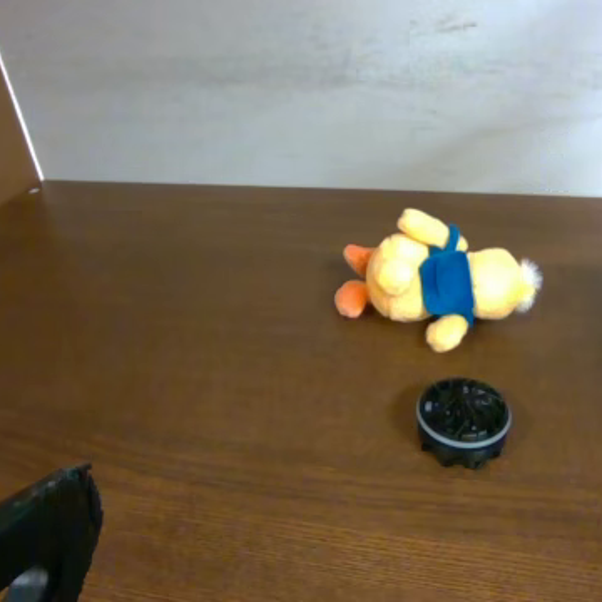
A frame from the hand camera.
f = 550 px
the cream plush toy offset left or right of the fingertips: Right by 6.3 centimetres
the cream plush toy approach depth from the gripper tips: 27.1 centimetres
